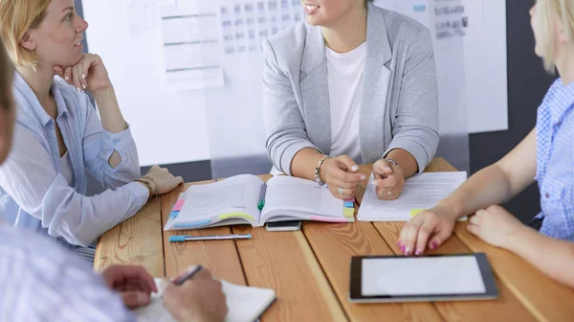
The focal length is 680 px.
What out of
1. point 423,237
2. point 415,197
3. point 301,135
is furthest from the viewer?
point 301,135

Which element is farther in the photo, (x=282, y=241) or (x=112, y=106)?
(x=112, y=106)

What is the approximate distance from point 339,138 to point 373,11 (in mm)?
428

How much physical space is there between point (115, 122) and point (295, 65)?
59cm

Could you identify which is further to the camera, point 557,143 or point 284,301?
point 557,143

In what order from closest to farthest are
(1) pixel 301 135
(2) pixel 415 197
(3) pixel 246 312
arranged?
(3) pixel 246 312 → (2) pixel 415 197 → (1) pixel 301 135

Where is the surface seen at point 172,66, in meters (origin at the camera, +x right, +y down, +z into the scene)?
(-0.51, -0.42, 3.04)

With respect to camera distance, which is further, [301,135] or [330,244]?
[301,135]

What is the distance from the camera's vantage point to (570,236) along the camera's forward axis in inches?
58.7

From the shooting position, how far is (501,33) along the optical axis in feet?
10.4

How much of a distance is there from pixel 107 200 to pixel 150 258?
0.28 meters

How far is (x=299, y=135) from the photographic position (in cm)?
215

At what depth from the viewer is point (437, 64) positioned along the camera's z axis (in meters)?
3.05

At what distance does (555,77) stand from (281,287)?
2.46 m

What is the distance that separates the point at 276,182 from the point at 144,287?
0.68 m

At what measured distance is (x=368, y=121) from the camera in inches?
85.6

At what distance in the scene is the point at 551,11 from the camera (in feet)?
4.67

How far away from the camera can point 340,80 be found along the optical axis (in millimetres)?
2221

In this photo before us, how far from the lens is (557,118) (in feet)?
4.91

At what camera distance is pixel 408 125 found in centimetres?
212

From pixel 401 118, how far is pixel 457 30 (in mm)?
1061

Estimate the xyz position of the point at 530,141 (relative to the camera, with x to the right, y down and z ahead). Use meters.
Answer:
(0.59, -0.05, 1.64)

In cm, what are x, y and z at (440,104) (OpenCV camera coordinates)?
(70, -25, 309)
